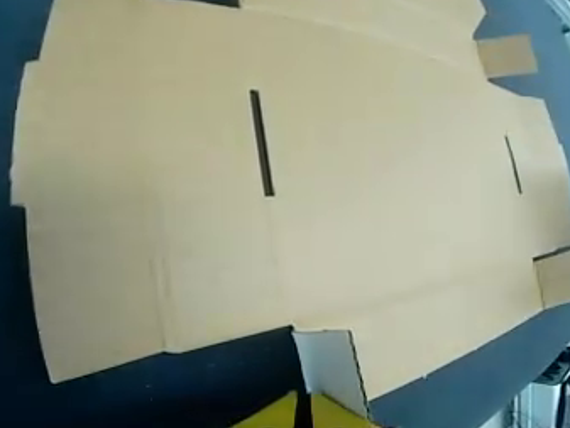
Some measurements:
Find the distance between the spot at pixel (51, 63) and the spot at pixel (398, 332).
A. 18.0cm
B. 11.3cm
C. 7.1cm
Answer:
A
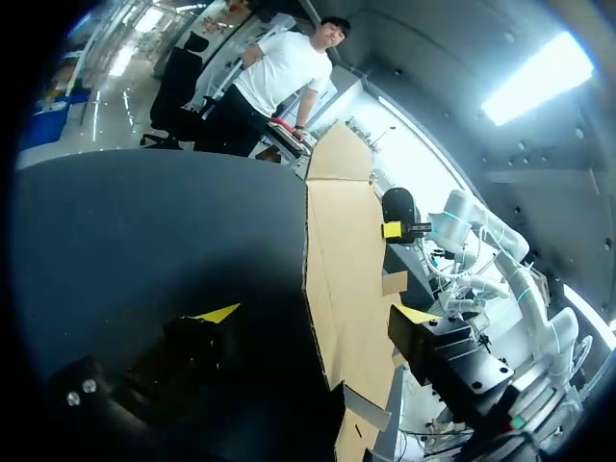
Find the distance between the spot at pixel (396, 120) and the spot at pixel (208, 233).
A. 278.7cm
B. 502.8cm
Answer:
B
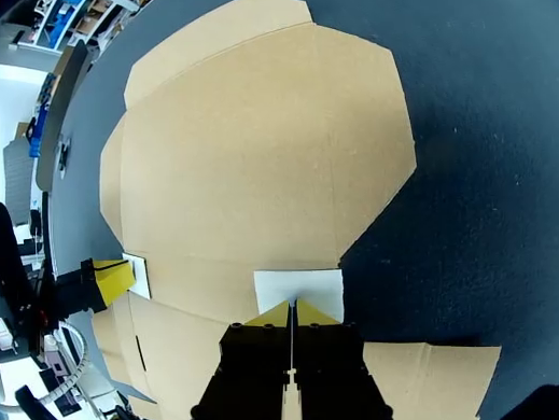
Find the distance between the spot at pixel (243, 208) and the spot at pixel (213, 106).
A. 14.8cm
B. 6.9cm
Answer:
B
